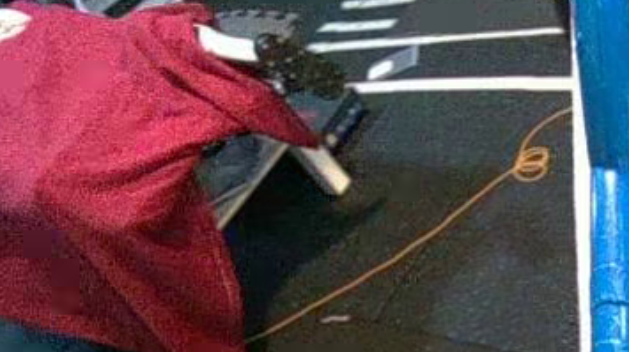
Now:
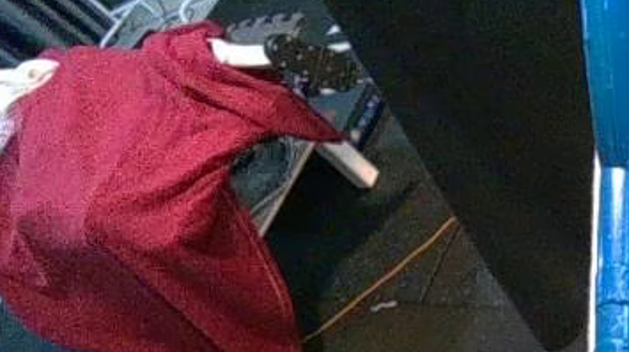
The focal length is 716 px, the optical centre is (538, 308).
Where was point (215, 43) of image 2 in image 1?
[202, 29]
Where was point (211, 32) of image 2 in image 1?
[200, 17]
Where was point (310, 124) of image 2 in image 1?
[287, 125]
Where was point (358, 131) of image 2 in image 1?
[335, 137]
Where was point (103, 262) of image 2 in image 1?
[46, 232]
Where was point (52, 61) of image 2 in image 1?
[25, 14]
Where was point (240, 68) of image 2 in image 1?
[224, 59]
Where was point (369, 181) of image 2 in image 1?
[339, 188]
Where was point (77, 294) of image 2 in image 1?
[11, 260]
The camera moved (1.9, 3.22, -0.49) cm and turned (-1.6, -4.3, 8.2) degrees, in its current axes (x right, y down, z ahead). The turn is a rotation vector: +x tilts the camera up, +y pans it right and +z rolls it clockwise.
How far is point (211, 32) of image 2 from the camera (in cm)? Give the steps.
Same point in image 1: (200, 17)
Lens distortion: small
Corrected for the turn = (200, 17) rotated by (1.6, 4.3, -8.2) degrees = (222, 50)
Parallax in y = 50 - 32 = 18 px
Pixels from centre = 50 - 308 = -258 px
Depth = (focal length * move down - pixels from centre * move ahead) / parallax = (716 * 3.22 - (-258) * (-0.49)) / 18 = (2305.52 - 126.42) / 18 = 2179.1 / 18 = 121.1 cm
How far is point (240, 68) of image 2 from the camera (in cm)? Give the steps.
Same point in image 1: (224, 59)
Lens distortion: small
Corrected for the turn = (224, 59) rotated by (1.6, 4.3, -8.2) degrees = (251, 87)
Parallax in y = 87 - 68 = 19 px
Pixels from centre = 87 - 308 = -221 px
Depth = (focal length * move down - pixels from centre * move ahead) / parallax = (716 * 3.22 - (-221) * (-0.49)) / 19 = (2305.52 - 108.29) / 19 = 2197.23 / 19 = 115.6 cm
